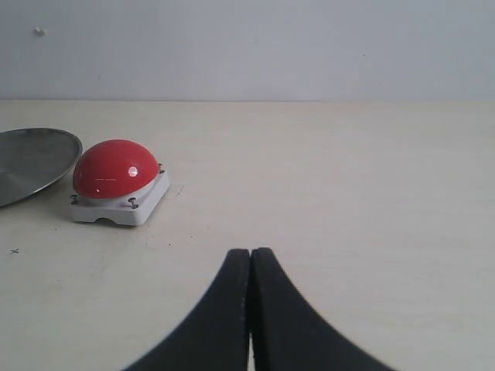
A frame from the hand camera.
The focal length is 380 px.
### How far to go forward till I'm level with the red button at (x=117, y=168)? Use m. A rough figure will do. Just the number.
0.27

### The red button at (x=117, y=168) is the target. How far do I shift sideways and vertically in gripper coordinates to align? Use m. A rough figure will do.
left: 0.13, then down: 0.06

